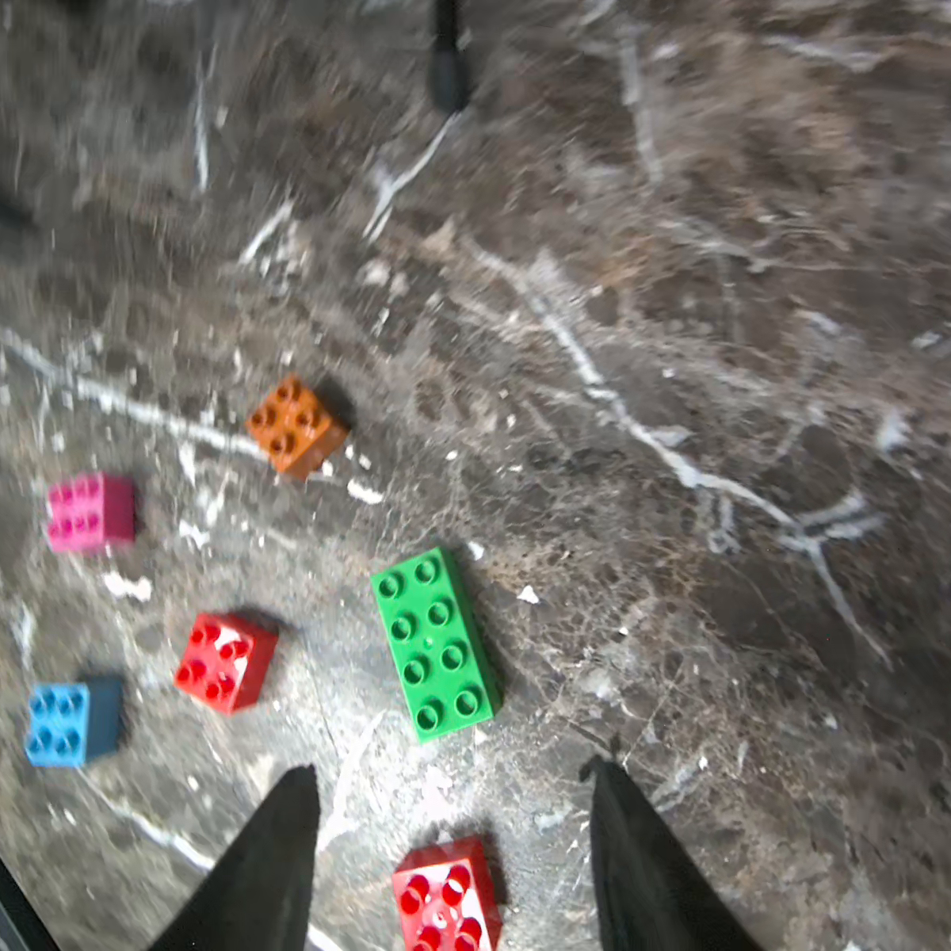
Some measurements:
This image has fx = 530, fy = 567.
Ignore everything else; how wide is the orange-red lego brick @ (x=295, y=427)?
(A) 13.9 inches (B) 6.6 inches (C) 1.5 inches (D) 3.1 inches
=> C
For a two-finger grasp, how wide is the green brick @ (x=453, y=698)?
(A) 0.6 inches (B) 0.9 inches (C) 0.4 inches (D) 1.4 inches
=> D
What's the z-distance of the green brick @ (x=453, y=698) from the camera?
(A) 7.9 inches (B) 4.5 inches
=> A
